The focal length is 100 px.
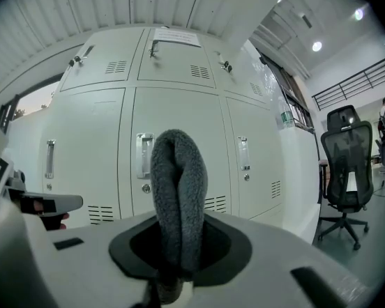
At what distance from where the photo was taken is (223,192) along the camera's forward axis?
0.913 ft

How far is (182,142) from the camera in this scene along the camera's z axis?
81 mm

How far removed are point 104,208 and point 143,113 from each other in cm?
25.4

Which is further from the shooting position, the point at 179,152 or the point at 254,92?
the point at 254,92

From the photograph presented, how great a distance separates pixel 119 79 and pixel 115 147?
0.715 ft

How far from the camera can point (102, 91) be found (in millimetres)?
213

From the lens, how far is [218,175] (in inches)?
11.08

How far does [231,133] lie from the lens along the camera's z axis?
321 mm

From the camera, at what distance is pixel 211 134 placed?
0.970 feet

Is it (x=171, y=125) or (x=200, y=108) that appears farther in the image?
(x=200, y=108)

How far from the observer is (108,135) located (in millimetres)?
208

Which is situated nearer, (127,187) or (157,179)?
(157,179)

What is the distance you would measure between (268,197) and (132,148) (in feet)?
1.569

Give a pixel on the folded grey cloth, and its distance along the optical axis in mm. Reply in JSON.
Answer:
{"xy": [179, 190], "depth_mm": 71}

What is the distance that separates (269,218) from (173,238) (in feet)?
1.513

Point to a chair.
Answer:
(345, 166)

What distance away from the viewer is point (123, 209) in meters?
0.193

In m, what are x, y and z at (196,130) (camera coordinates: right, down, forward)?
(0.011, -0.063, 0.282)

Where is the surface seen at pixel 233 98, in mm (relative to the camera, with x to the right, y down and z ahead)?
(153, -206, 356)
